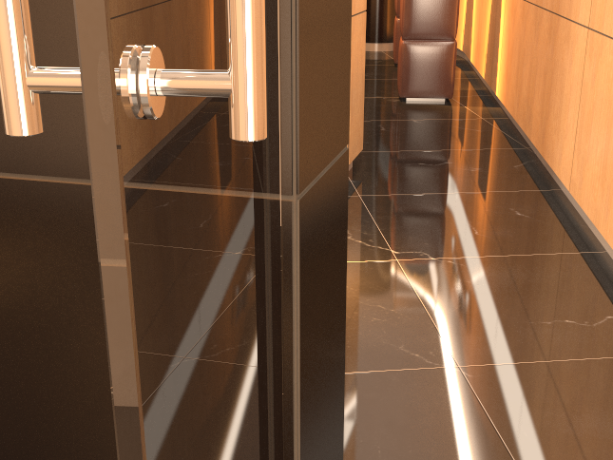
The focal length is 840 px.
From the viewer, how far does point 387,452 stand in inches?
91.3

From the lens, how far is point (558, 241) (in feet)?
13.0

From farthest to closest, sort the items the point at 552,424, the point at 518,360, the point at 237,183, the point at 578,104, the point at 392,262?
the point at 578,104
the point at 392,262
the point at 518,360
the point at 552,424
the point at 237,183

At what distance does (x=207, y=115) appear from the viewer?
2.49 ft

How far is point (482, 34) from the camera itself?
8.15 metres

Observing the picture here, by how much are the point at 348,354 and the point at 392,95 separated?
16.7ft

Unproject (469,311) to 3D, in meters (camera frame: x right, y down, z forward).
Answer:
(0.63, 0.31, 3.22)

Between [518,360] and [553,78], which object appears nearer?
[518,360]

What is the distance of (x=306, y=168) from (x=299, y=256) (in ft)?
0.49

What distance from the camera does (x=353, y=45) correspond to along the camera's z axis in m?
4.72

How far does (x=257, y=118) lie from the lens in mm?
547

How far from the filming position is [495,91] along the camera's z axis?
7140 mm

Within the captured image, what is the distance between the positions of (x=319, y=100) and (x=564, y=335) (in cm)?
188

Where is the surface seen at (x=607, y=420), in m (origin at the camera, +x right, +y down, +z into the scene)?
(0.90, 0.57, 2.47)

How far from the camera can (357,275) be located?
11.7ft

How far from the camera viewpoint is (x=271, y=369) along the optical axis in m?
1.32

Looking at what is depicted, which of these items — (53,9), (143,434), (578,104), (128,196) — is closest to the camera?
(128,196)

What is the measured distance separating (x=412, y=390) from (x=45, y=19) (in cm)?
168

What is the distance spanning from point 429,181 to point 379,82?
3.58m

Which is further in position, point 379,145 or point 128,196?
point 379,145

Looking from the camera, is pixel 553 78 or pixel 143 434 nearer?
pixel 143 434

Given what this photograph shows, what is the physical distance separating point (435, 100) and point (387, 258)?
394 cm

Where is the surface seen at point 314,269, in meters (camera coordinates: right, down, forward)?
(0.01, 0.07, 1.56)
